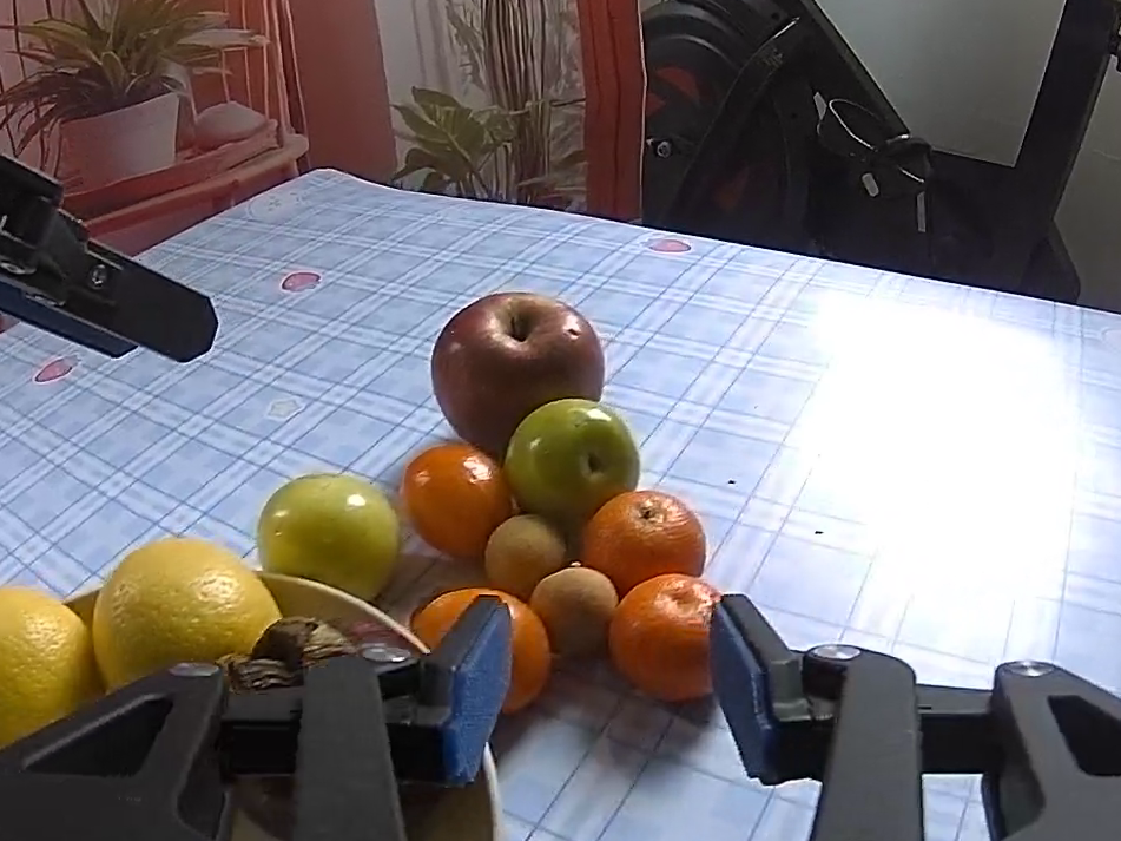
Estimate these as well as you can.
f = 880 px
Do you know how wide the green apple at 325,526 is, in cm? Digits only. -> 4.6
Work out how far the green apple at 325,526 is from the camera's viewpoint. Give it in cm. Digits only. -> 26.1
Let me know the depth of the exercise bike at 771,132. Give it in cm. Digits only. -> 118.9
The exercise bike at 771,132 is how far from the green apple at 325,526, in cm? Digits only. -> 106.6
